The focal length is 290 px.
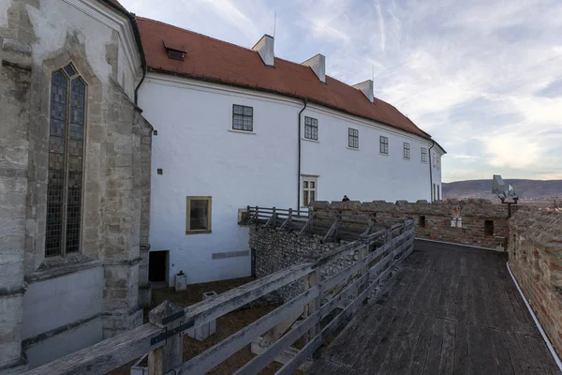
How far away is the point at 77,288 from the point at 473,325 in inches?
322

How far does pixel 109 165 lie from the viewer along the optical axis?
7.86m

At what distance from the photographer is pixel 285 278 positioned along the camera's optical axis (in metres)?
2.58

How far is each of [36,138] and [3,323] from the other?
3720 mm

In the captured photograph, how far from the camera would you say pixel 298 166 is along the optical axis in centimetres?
1567

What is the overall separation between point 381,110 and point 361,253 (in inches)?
813

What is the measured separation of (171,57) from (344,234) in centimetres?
1130

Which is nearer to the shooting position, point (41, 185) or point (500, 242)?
point (41, 185)

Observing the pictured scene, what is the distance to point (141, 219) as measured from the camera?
11.0 m

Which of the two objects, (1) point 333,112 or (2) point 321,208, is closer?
(2) point 321,208

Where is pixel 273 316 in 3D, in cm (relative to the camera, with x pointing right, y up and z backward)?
(-7, -109, -245)

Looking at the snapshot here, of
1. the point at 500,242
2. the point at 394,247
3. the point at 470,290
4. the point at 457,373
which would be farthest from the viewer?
the point at 500,242

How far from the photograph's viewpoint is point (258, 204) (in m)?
14.5

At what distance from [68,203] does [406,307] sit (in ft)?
25.7

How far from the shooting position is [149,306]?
10.0 meters

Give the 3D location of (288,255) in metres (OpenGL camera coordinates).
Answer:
(0.28, -2.73, -11.61)

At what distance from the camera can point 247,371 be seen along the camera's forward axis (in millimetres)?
2145

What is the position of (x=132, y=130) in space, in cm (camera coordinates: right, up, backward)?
(-427, 163, -832)

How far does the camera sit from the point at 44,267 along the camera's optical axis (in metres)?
6.46

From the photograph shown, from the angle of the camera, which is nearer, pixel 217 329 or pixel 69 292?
pixel 69 292

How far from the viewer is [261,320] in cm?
231

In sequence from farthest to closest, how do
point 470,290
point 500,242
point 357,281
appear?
point 500,242 > point 470,290 > point 357,281

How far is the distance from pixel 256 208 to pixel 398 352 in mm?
11129
